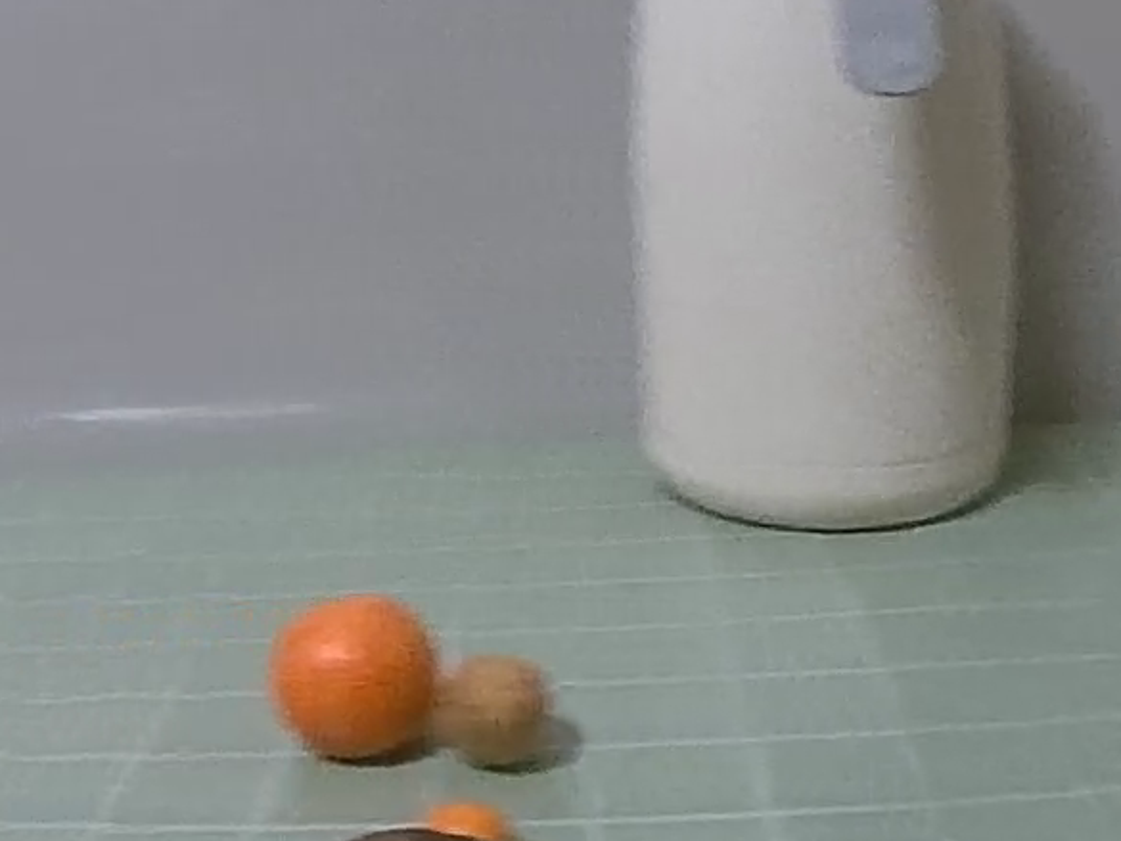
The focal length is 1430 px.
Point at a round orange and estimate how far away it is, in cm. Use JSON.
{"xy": [345, 667], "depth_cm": 33.0}
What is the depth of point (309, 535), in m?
0.493
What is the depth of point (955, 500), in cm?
45.9
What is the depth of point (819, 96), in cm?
40.3
